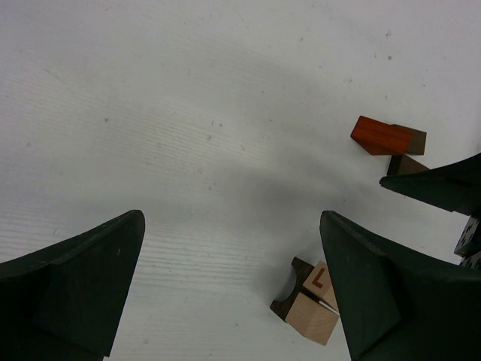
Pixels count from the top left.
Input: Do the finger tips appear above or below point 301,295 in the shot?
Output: above
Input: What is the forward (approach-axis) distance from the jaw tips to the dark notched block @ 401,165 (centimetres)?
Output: 16.9cm
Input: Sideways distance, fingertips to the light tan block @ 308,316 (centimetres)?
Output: 6.4cm right
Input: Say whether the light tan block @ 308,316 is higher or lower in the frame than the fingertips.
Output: lower
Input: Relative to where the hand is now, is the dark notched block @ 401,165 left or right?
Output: right
